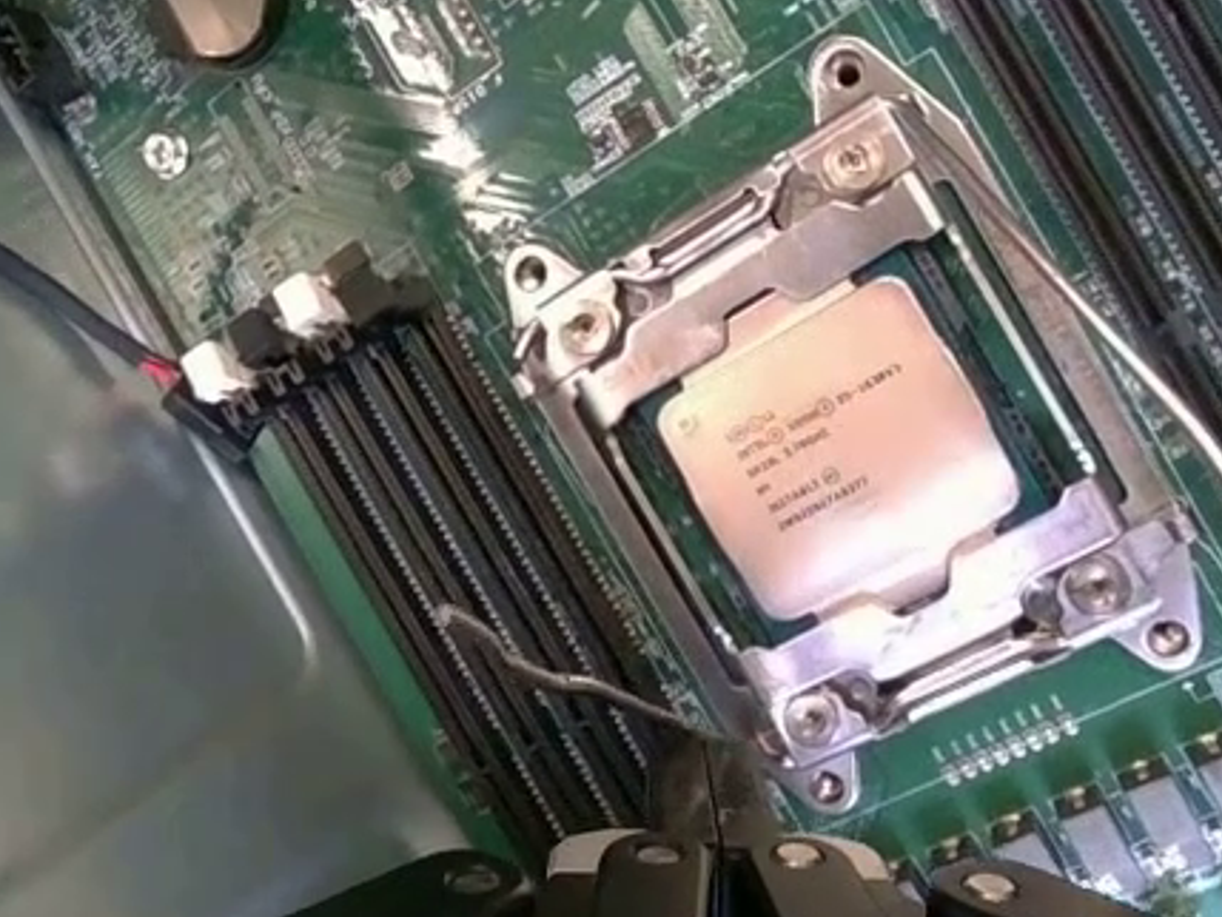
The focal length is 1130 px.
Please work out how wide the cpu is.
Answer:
4.3 centimeters
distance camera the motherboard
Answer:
17.2 centimeters
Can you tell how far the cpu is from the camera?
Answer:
16.3 centimeters
